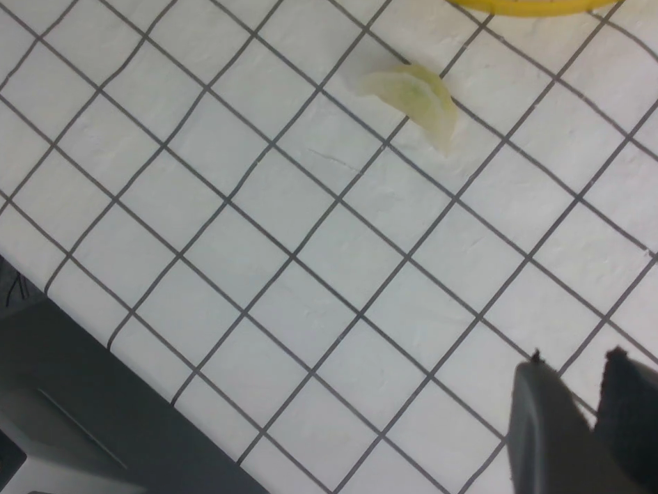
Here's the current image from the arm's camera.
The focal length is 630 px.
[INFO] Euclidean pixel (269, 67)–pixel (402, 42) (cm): 7.5
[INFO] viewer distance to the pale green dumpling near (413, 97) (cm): 32.6
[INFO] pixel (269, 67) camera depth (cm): 35.8
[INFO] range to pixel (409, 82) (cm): 32.2
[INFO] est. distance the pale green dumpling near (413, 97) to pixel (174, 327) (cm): 17.9
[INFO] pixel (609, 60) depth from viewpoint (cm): 33.5
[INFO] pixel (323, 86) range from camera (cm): 35.3
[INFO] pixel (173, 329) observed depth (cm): 35.0
